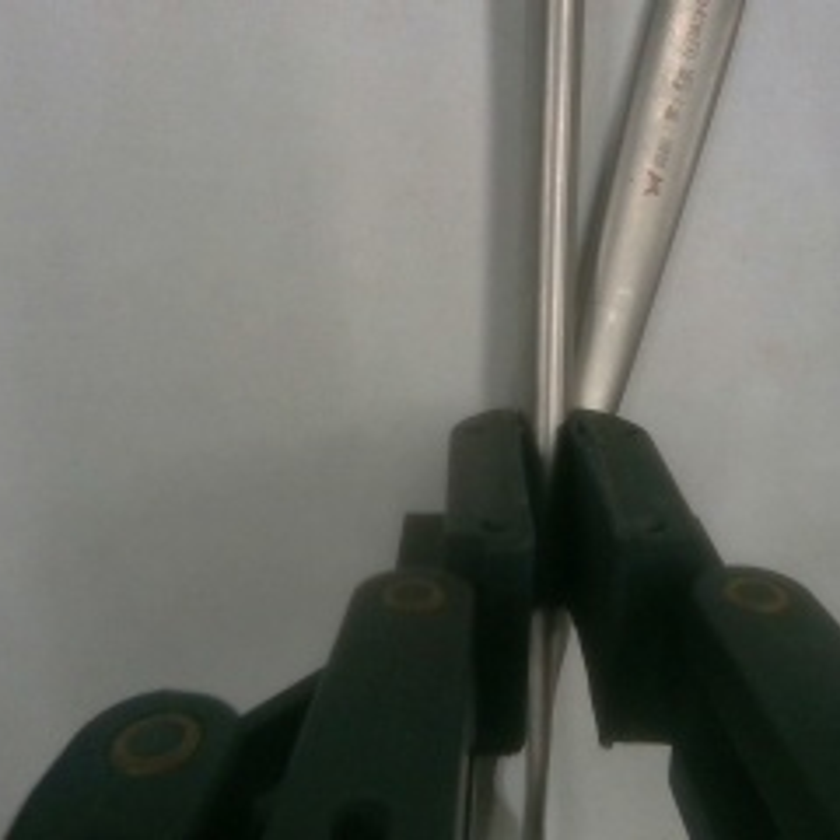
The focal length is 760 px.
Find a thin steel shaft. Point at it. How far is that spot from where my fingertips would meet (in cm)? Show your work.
Where the fingertips would meet: pixel (535, 465), depth ≈ 11.2 cm
Thin steel shaft: pixel (649, 138), depth ≈ 11.2 cm
Ahead = object depth − fingertip depth = 11.2 − 11.2 = 0.0 cm
Right of the fingertips ≈ 1.7 cm
Down from the fingertips ≈ -4.8 cm
Total distance = √(ahead² + right² + down²) = √(0.0² + 1.7² + (-4.8)²) = 5.1 cm
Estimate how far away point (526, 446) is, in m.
0.097
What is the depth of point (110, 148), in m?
0.107
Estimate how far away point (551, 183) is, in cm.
10.7
